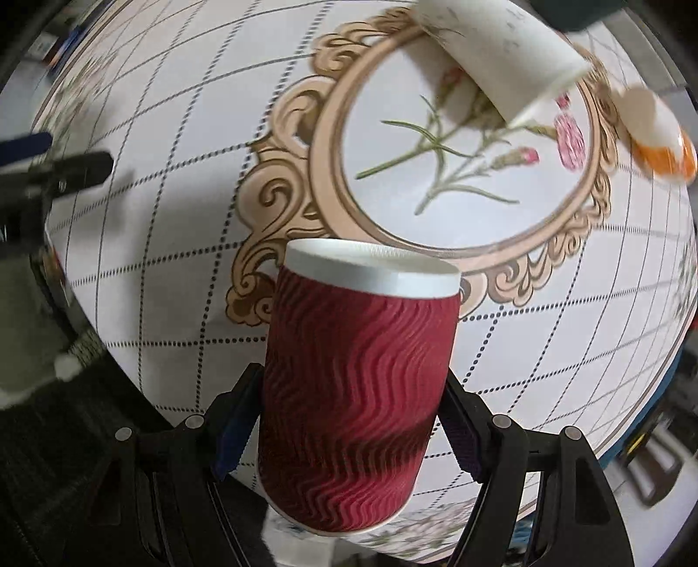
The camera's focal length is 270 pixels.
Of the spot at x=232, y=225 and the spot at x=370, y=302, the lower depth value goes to the spot at x=370, y=302.
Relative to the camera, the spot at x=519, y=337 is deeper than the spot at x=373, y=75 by 1.6in.
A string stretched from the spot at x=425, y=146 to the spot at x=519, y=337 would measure 5.6in.
